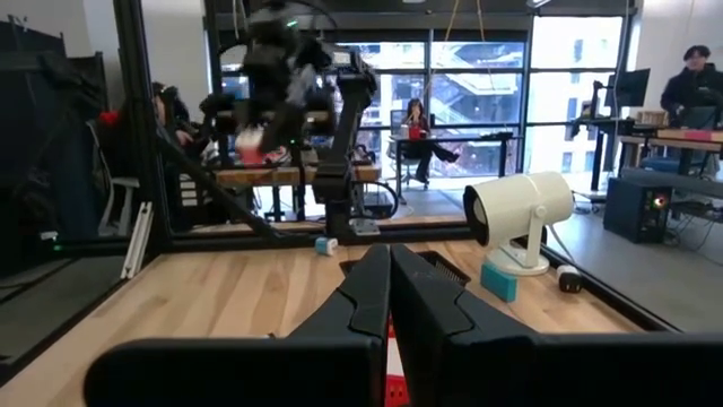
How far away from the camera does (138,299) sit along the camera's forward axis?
21.72 inches

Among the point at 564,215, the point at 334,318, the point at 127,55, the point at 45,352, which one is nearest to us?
the point at 334,318

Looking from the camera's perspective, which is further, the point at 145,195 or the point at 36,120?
the point at 36,120

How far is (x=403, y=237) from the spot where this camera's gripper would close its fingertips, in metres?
0.67

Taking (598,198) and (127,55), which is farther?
(598,198)

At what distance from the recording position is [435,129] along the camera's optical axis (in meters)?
4.30

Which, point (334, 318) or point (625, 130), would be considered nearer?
point (334, 318)

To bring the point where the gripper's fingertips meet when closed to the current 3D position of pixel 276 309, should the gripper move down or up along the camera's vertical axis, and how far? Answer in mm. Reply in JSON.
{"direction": "down", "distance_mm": 135}

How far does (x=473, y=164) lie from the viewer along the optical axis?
4.29 m

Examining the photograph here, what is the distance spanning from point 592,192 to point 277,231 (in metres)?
3.62

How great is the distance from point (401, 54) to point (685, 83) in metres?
2.61

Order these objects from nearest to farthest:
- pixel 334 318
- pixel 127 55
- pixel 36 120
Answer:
pixel 334 318 < pixel 127 55 < pixel 36 120

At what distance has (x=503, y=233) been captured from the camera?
59.3cm

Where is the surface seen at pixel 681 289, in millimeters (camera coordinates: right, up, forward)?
(1890, -525, 2135)

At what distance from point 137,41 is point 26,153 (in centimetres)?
260.0

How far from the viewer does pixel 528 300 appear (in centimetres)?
52.9

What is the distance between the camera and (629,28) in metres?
4.15

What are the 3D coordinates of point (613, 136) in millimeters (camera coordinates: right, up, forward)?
(2380, 599, 3408)

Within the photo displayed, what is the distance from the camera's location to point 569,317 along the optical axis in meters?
0.48

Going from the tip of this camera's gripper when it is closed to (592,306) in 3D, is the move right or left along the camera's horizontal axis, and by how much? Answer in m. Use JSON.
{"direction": "right", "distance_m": 0.315}

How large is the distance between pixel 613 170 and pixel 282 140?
3830mm

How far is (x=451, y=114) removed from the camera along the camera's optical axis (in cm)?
429.1

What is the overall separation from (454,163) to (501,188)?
365.9 cm

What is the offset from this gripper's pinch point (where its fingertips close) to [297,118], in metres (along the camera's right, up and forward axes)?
(-0.093, 0.129, 0.386)

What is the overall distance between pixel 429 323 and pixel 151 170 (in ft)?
2.46

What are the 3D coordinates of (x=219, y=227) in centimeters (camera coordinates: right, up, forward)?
(-32.2, -6.3, 84.9)

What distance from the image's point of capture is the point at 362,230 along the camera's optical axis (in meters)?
0.77
